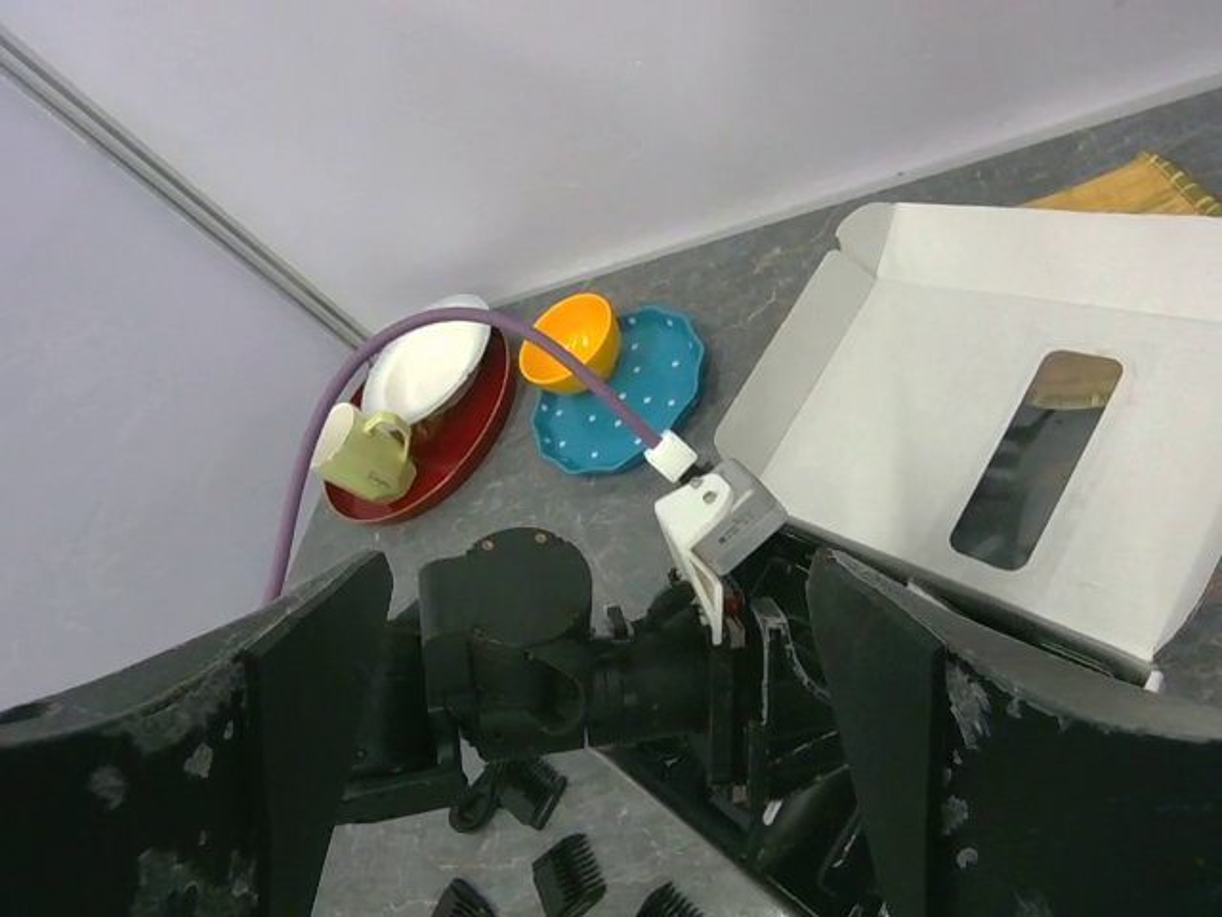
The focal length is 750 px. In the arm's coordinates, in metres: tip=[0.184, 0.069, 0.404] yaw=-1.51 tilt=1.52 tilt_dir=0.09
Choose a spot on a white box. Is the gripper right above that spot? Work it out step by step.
White box: pixel (875, 405)
Where the gripper would land: (954, 834)
Offset right in the image: about 0.023 m (as if seen from straight overhead; perspective puts the point's pixel left of the landing spot)
Offset up in the image: about 0.271 m
Image right, in the arm's axes = (cos(yaw), sin(yaw)) = (cos(-1.51), sin(-1.51)) = (0.061, -0.998)
Image up, in the arm's axes = (-sin(yaw), cos(yaw)) = (0.998, 0.061)
Move = offset right * image right + offset up * image up = 0.023 * (0.061, -0.998) + 0.271 * (0.998, 0.061) = (0.272, -0.006) m
New position = tip + move = (0.184, 0.069) + (0.272, -0.006) = (0.456, 0.063) m
Distance to move = sqrt(0.272^2 + (-0.006)^2) = 0.272 m
Lined up (within 0.02 m)? 0.272 >= 0.02, so no
